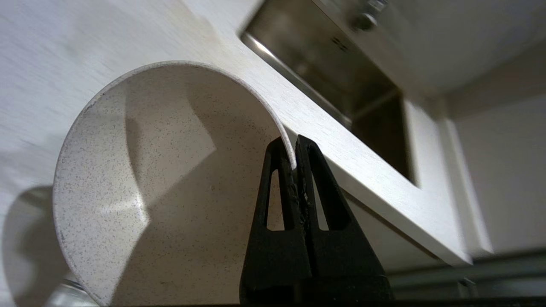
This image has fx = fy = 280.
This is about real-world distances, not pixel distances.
d(the spot at pixel (312,132), the spot at pixel (301,130)) = 0.8 inches
the spot at pixel (285,111) camera depth = 16.9 inches
the spot at pixel (312,132) depth estimate = 17.4 inches
